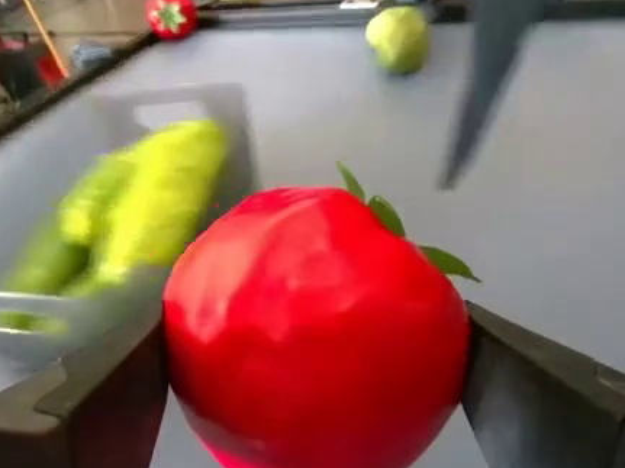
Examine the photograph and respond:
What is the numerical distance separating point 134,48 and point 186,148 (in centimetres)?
51.0

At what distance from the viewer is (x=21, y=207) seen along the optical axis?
0.28 m

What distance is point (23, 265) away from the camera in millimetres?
254

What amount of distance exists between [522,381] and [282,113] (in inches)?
15.55

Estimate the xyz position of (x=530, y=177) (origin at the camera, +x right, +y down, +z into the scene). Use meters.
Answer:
(0.140, -0.037, 0.319)

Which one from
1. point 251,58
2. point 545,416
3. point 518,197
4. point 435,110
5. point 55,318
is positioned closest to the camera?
point 545,416

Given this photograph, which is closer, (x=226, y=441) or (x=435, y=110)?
(x=226, y=441)

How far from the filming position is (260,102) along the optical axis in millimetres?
473

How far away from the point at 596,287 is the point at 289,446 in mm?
221

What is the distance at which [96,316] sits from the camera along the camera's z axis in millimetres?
190

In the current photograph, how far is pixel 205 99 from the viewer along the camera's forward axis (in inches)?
12.40

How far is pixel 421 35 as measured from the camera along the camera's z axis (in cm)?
45.4

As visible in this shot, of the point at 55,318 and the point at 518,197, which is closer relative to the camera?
the point at 55,318

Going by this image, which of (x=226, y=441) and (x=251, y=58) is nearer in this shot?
(x=226, y=441)

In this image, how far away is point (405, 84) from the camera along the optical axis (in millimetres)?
449

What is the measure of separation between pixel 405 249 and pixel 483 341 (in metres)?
0.02

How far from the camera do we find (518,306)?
243mm

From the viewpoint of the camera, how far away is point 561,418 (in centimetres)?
7.2

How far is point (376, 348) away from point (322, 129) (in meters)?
0.35

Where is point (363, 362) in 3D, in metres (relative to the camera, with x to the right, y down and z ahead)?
(0.008, 0.021, 0.077)

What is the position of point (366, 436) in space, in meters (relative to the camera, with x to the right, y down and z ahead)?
(0.009, 0.035, 0.080)

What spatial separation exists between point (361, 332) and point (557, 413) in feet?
0.10

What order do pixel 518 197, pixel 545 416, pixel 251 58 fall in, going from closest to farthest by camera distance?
pixel 545 416 < pixel 518 197 < pixel 251 58
